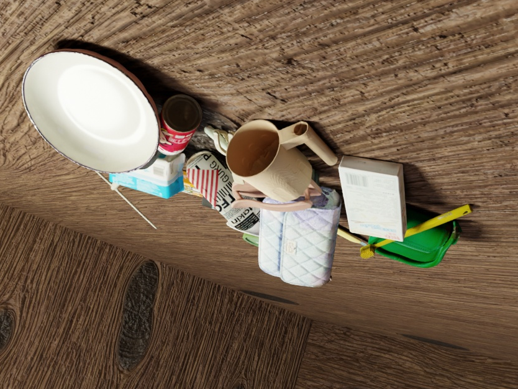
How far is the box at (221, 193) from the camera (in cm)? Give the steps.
Opposite edges: (187, 159), (259, 229)
True size ≈ 17.3 cm
Apparent size = sqrt((259 - 187)^2 + (229 - 159)^2) = 100 px
Focal length ≈ 570 px
Distance from the camera = focal length * true size / apparent size = 570 * 17.3 / 100 = 98.6 cm
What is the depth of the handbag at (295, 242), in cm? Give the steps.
Opposite edges: (321, 186), (321, 286)
True size ≈ 17.4 cm
Apparent size = 286 - 186 = 100 px
Distance from the camera = focal length * true size / apparent size = 570 * 17.4 / 100 = 99.2 cm
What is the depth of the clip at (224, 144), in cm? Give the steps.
Opposite edges: (218, 129), (242, 183)
True size ≈ 8.9 cm
Apparent size = sqrt((242 - 218)^2 + (183 - 129)^2) = 59 px
Distance from the camera = focal length * true size / apparent size = 570 * 8.9 / 59 = 86.0 cm
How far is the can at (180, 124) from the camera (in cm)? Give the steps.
Opposite edges: (179, 94), (178, 154)
True size ≈ 8.5 cm
Apparent size = sqrt((179 - 178)^2 + (154 - 94)^2) = 60 px
Distance from the camera = focal length * true size / apparent size = 570 * 8.5 / 60 = 80.8 cm
